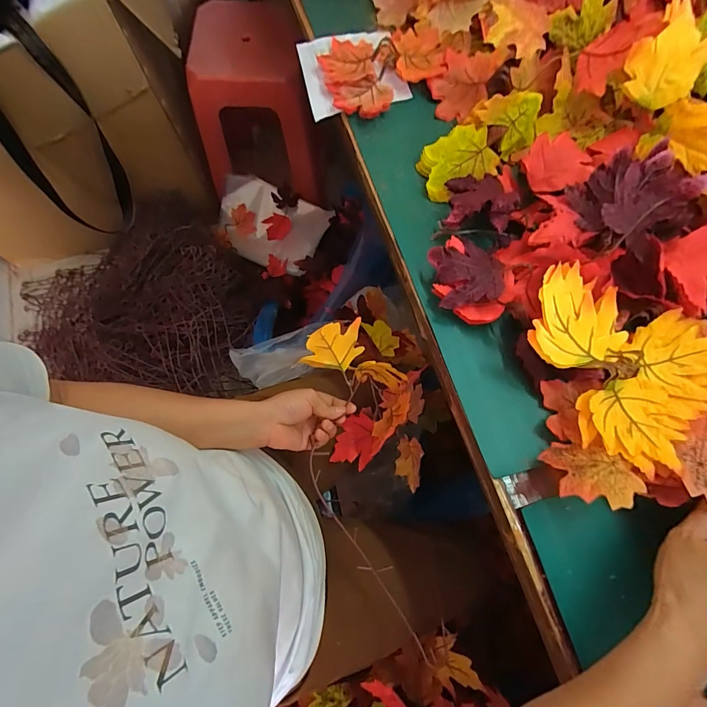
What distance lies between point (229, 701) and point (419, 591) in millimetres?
408

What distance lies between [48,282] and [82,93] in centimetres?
70.0

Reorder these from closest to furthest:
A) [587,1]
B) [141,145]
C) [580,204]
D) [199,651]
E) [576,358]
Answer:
[199,651] → [576,358] → [580,204] → [587,1] → [141,145]

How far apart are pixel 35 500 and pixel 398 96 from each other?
1.973 feet

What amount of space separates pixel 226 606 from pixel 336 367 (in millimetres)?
295

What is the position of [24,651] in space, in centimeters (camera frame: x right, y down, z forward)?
(-15.2, 13.9, 16.0)

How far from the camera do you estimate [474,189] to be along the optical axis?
467 millimetres

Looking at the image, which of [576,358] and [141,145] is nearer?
[576,358]

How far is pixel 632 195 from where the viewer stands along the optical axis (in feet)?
1.234

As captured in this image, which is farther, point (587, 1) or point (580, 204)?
point (587, 1)

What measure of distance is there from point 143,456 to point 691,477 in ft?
1.476

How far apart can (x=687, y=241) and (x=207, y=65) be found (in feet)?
3.303

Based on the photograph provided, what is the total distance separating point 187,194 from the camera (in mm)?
1241

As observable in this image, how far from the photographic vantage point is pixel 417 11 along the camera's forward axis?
1.917 ft

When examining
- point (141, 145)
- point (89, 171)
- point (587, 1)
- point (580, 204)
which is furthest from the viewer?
point (141, 145)

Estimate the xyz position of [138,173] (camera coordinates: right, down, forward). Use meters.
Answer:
(-0.642, -0.527, 1.166)

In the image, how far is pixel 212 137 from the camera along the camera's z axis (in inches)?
43.51

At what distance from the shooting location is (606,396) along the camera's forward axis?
0.360m

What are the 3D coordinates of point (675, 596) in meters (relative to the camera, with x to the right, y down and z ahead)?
(0.246, 0.187, 0.272)

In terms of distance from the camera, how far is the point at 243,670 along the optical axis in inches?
9.18

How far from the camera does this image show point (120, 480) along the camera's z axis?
0.832ft

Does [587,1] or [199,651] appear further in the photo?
[587,1]

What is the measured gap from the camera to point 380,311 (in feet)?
2.433
